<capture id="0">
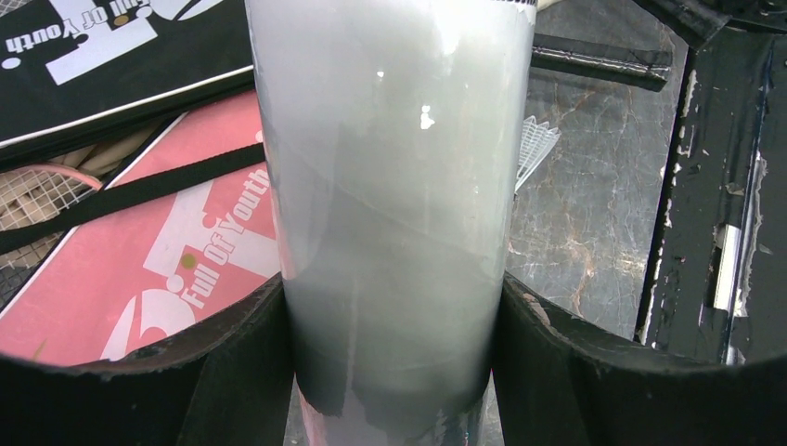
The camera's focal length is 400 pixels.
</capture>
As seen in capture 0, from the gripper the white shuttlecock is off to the right.
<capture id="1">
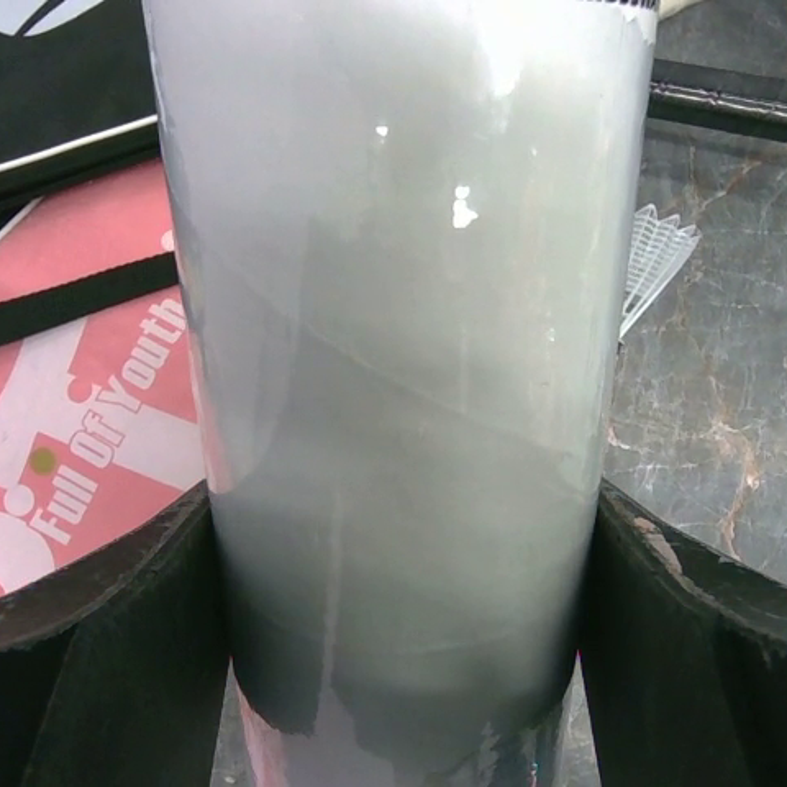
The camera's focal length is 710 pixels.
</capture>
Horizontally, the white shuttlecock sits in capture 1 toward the right.
